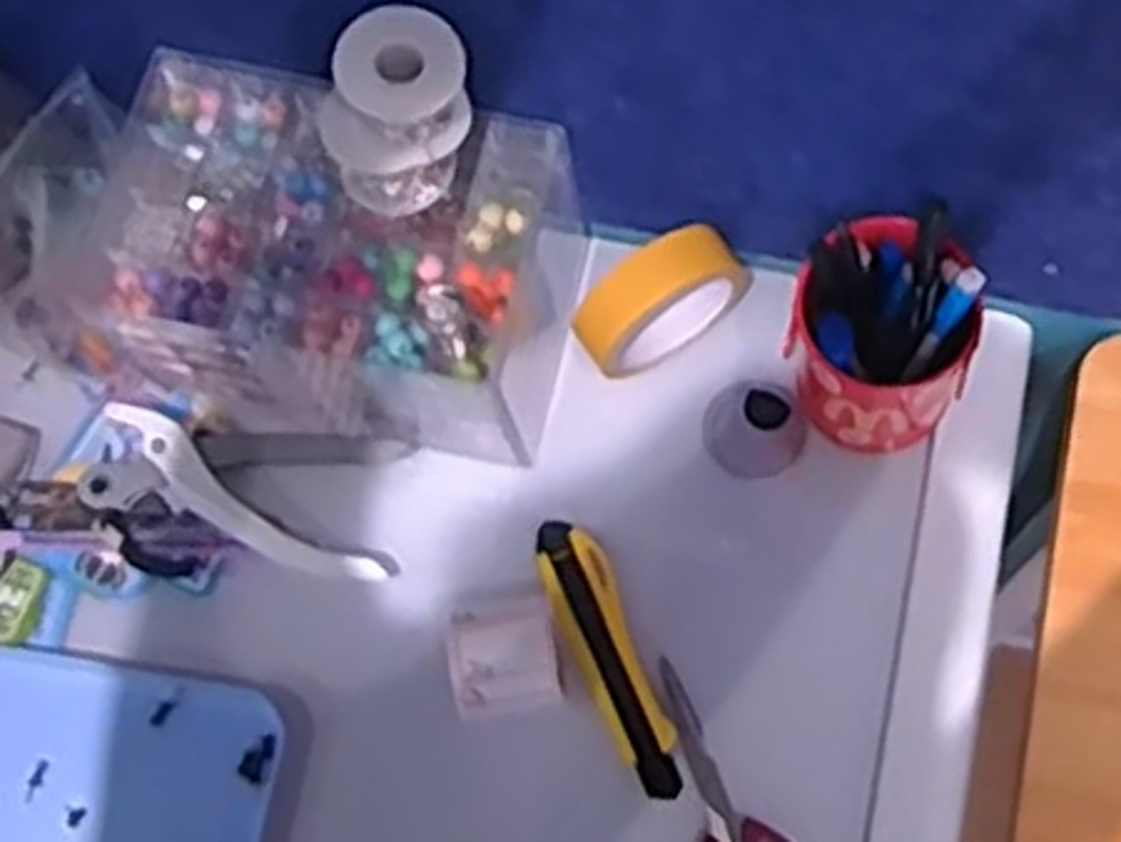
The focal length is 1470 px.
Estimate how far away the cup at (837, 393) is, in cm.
78.2
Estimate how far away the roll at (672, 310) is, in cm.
80.6
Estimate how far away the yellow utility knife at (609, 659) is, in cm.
78.2
